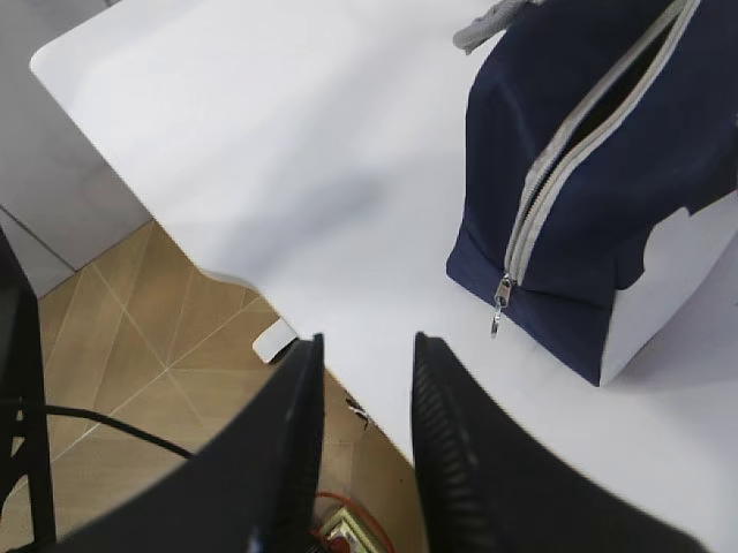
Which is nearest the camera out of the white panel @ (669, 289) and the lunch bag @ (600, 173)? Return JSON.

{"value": "lunch bag"}

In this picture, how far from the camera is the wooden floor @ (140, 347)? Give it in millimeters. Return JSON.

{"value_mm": 1305}

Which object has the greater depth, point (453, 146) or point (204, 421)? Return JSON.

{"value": "point (204, 421)"}

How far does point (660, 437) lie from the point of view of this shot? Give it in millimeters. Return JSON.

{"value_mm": 373}

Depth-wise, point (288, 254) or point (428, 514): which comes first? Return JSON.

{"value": "point (428, 514)"}

